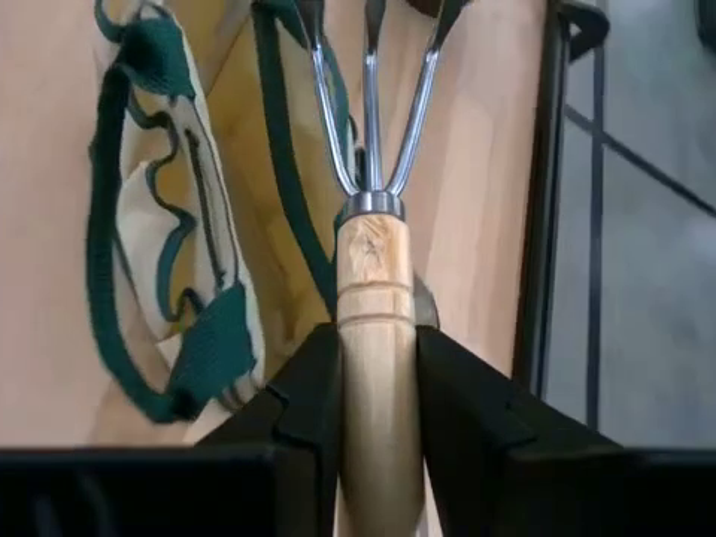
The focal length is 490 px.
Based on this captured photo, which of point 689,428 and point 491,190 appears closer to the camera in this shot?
point 491,190

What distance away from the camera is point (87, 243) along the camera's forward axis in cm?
25.7

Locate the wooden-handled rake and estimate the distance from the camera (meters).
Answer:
(372,224), 0.110 meters

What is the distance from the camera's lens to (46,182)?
0.255 m

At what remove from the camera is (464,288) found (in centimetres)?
39.4

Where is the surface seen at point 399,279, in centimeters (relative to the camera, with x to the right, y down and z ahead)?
(0.9, 0.2, 10.4)

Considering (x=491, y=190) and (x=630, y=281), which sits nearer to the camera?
(x=491, y=190)

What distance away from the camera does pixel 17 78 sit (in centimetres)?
25.8

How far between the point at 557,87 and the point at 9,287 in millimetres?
493

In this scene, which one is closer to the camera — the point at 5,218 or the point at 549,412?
the point at 549,412

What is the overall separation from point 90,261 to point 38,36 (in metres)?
0.136

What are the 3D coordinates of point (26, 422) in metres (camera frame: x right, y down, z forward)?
(-0.162, 0.076, 0.228)

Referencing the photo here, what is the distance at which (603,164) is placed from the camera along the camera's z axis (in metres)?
2.034

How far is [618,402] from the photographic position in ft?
5.724

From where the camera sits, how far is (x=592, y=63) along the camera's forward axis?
2.177 meters

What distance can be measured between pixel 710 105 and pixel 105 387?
3.303 m

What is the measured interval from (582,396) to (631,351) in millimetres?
349

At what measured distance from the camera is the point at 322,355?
3.43 inches
